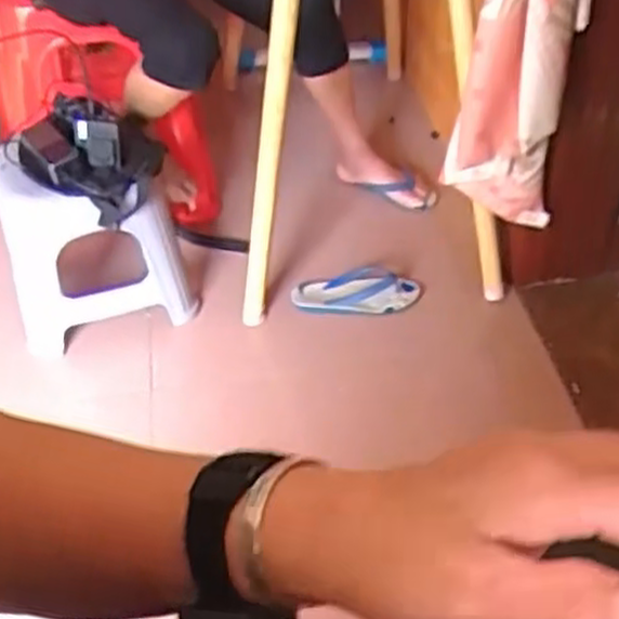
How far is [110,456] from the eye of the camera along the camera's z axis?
1.188ft

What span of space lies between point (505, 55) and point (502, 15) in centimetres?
5.7

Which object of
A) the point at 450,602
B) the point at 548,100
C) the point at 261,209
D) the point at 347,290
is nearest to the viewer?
the point at 450,602

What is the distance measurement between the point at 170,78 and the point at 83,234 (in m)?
0.290

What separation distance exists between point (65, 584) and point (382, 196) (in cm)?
159.6

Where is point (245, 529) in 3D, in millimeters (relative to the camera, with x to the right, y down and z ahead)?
(-23, 79, 299)

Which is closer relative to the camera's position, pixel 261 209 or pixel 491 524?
pixel 491 524

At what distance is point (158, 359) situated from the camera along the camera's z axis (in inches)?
60.87

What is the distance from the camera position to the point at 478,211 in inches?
61.02

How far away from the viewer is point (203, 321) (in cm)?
160.2

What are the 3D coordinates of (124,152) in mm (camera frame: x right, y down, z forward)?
(-310, -264, 1418)

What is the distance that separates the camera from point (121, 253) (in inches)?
56.89

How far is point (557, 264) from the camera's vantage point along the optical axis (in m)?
1.654

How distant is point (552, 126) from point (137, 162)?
677 mm

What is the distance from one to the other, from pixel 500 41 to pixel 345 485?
1.081 m

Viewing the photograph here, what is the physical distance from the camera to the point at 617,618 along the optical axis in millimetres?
245

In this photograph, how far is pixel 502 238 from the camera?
63.96 inches

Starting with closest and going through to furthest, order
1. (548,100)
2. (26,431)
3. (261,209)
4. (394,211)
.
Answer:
(26,431) < (548,100) < (261,209) < (394,211)

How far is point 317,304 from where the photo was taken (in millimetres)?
1652

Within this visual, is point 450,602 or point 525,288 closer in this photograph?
point 450,602

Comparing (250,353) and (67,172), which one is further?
(250,353)

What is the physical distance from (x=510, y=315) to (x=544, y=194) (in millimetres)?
250

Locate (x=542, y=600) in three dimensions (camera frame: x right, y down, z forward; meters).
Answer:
(0.068, 0.085, 0.243)
